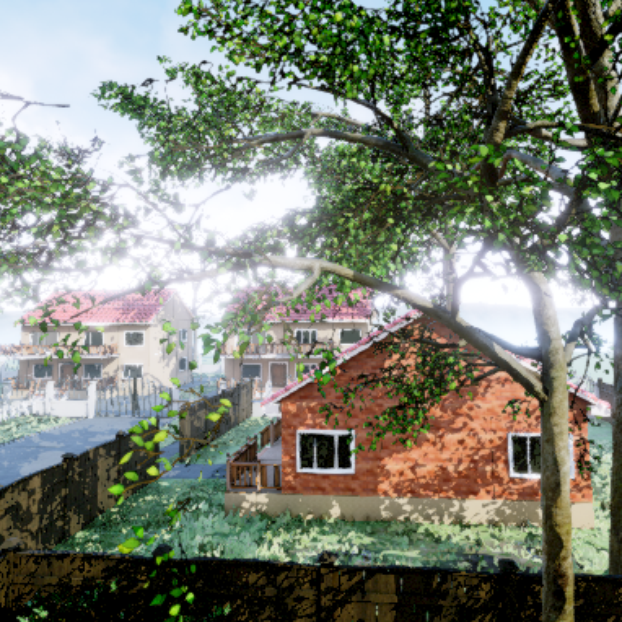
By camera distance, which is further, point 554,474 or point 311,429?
point 311,429

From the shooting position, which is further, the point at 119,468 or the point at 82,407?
the point at 82,407

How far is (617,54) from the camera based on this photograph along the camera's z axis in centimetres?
708

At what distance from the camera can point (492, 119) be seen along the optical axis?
26.2ft

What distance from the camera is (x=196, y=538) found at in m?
16.5

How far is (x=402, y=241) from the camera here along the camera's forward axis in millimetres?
12283

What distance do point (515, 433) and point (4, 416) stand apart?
33823mm

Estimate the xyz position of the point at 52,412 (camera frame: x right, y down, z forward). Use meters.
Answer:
(-18.60, 7.09, 39.84)

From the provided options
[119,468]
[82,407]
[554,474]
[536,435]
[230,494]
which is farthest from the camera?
[82,407]

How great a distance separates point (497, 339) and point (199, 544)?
1137 cm

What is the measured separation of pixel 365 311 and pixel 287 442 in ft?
95.0

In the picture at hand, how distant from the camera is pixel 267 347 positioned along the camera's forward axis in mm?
47619

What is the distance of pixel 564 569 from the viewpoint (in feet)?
24.4

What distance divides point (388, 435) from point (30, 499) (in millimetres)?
10731

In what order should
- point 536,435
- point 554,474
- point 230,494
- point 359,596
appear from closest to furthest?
point 554,474, point 359,596, point 536,435, point 230,494

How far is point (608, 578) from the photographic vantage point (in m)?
8.85

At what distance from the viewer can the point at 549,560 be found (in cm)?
752

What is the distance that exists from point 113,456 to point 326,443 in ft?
25.8

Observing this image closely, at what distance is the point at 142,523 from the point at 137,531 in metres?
15.7

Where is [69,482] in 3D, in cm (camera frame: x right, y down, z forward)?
(-745, 520, 1728)

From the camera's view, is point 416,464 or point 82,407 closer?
point 416,464

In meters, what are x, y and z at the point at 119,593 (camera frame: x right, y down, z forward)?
(-3.45, 5.07, 10.34)

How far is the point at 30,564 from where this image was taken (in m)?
10.7
